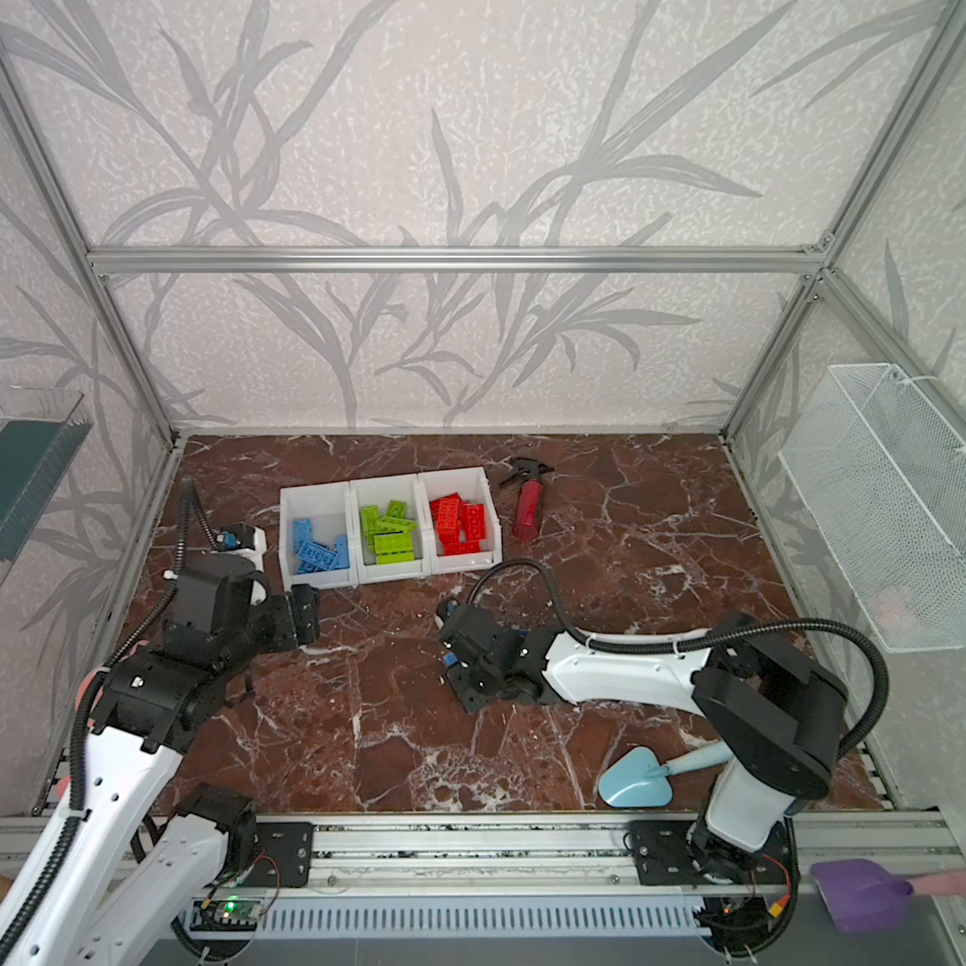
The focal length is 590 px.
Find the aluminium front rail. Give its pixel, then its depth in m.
(575, 870), 0.743 m
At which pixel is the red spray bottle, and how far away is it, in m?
(530, 497), 1.077 m
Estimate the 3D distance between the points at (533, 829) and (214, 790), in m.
0.409
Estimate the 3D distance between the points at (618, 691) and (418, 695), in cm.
39.4
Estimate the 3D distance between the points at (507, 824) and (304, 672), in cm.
35.8
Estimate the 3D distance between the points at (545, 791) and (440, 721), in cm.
16.8
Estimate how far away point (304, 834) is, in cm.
76.8
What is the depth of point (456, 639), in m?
0.709
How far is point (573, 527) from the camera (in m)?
1.078
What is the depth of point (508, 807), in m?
0.788
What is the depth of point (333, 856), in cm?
76.2
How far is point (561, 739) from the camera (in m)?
0.844
